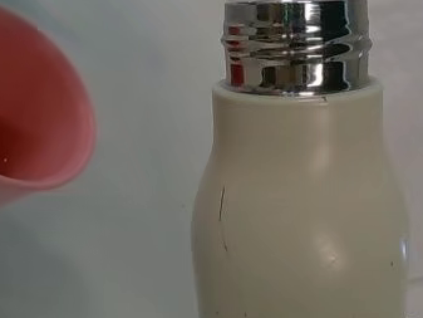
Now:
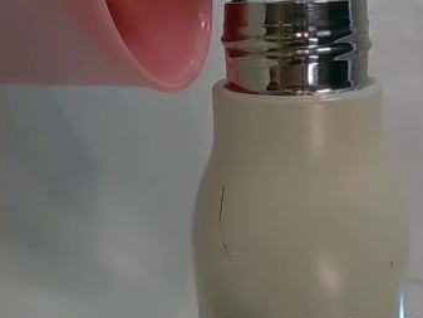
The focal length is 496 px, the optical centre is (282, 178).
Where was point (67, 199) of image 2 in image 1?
[56, 307]
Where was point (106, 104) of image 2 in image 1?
[74, 212]
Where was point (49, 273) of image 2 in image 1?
out of view
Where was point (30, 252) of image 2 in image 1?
out of view
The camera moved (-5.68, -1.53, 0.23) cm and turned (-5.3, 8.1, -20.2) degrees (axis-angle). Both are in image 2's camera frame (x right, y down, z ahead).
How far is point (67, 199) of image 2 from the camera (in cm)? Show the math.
Match in image 1: (56, 307)
Lens distortion: small
With the camera's turn undone = (56, 307) rotated by (5.3, -8.1, 20.2) degrees = (-56, 165)
Disparity in x = -56 - 67 = -123 px
Pixels from centre = -56 - 282 = -338 px
Depth = (focal length × move right - pixels from centre × move ahead) / disparity = (496 × (-5.68) - (-338) × 0.23) / (-123) = (-2817.28 - (-77.74)) / (-123) = -2739.54 / (-123) = 22.3 cm
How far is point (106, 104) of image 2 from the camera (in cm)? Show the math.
Match in image 1: (74, 212)
Lens distortion: small
With the camera's turn undone = (74, 212) rotated by (5.3, -8.1, 20.2) degrees = (-5, 75)
Disparity in x = -5 - 106 = -111 px
Pixels from centre = -5 - 282 = -287 px
Depth = (focal length × move right - pixels from centre × move ahead) / disparity = (496 × (-5.68) - (-287) × 0.23) / (-111) = (-2817.28 - (-66.01)) / (-111) = -2751.27 / (-111) = 24.8 cm
